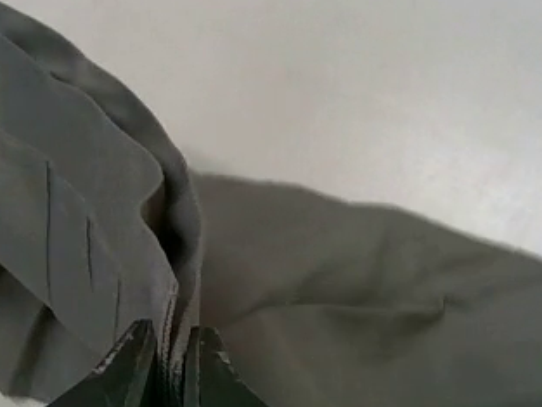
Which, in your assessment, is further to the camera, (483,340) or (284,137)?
(284,137)

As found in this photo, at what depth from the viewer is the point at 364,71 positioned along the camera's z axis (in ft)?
1.452

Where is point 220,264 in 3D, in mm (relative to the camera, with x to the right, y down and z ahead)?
(-31, 38, 415)

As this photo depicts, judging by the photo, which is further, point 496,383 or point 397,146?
point 397,146

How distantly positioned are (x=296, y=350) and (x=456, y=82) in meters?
0.185

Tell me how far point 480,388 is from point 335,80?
20.8cm

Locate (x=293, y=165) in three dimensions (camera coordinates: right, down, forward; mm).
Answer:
(13, -23, 438)

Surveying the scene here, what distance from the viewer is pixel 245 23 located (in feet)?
1.579

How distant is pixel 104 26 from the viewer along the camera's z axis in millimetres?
521

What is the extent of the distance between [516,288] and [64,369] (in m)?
0.282

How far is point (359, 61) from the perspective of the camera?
445 mm

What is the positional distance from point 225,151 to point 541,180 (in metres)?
0.191

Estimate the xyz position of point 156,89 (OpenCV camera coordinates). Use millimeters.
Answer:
(-83, -81, 489)

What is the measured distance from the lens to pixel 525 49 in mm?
415

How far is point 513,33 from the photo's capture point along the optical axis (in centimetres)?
42.0

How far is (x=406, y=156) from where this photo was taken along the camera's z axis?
0.418 meters

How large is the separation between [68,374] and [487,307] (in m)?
0.263

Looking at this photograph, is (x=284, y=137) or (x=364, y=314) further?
(x=284, y=137)

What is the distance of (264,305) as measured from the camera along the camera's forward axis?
0.396 metres

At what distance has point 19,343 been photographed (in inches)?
17.32

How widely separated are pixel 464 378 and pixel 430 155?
13.1 cm
